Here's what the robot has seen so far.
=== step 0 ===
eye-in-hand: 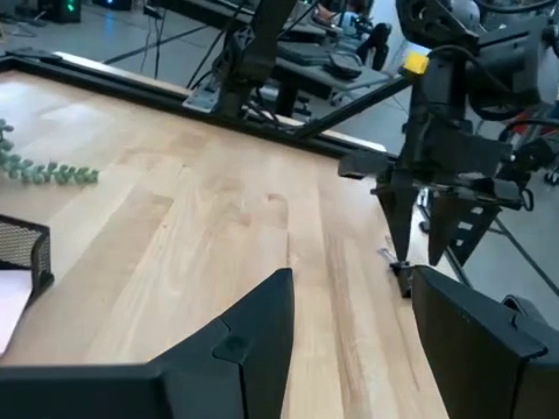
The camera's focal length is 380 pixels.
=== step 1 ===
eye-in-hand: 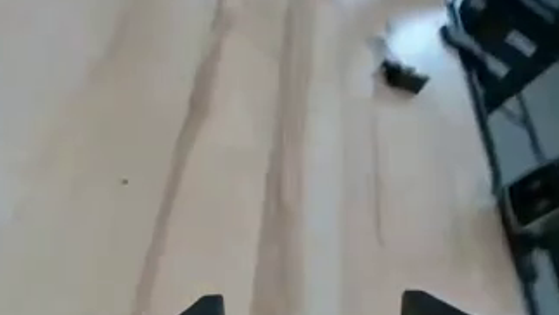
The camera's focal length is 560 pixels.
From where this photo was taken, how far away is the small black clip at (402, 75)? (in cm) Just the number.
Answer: 41.7
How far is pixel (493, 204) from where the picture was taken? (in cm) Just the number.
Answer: 39.8
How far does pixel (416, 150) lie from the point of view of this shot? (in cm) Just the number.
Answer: 38.3
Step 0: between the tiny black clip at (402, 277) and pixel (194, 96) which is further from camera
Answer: pixel (194, 96)
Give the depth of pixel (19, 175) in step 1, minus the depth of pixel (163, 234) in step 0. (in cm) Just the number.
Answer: -20.4
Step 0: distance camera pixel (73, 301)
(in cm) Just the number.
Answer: 30.6
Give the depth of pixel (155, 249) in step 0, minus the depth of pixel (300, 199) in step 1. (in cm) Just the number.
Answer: 10.0
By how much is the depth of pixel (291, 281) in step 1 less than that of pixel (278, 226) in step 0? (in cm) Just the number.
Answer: 23.1
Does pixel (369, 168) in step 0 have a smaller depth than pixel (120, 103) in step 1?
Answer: no
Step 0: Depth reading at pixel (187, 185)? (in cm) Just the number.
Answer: 50.4
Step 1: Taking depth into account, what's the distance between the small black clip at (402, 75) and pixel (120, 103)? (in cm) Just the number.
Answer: 23.2
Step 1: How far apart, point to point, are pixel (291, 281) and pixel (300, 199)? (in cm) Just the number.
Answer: 5.0
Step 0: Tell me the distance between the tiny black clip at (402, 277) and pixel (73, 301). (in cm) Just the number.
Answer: 33.0
